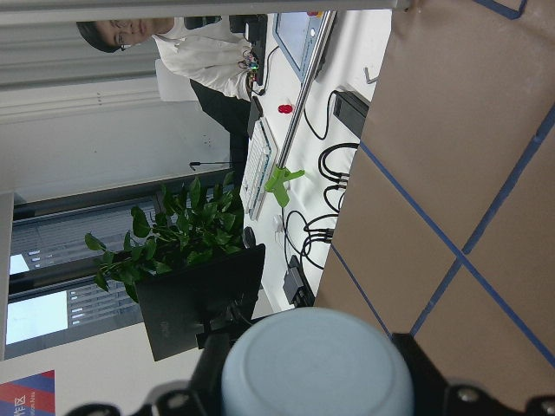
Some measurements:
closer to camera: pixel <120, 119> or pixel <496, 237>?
Pixel <496, 237>.

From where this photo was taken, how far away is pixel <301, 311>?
136 millimetres.

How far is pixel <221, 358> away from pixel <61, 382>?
2670 millimetres.

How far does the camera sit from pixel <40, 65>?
3062 millimetres.

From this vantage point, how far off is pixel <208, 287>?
1012 millimetres.

